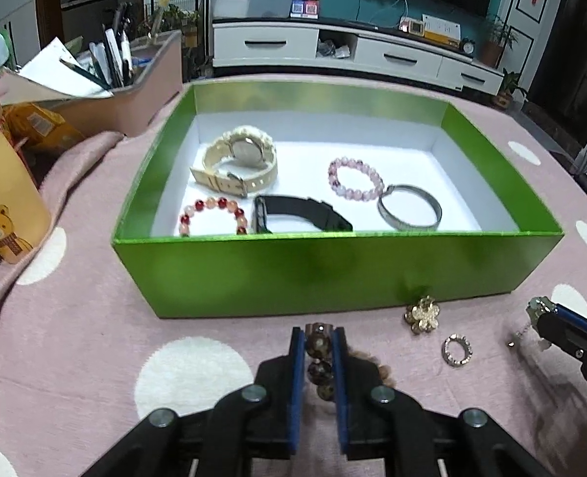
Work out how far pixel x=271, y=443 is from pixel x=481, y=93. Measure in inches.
approximately 103.0 inches
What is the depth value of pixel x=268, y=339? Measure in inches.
approximately 6.8 inches
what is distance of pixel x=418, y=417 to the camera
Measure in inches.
approximately 2.5 inches
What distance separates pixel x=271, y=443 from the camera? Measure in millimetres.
approximately 61 millimetres
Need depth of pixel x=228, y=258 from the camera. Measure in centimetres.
approximately 13.6 centimetres
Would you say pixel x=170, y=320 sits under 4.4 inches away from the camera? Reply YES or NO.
NO
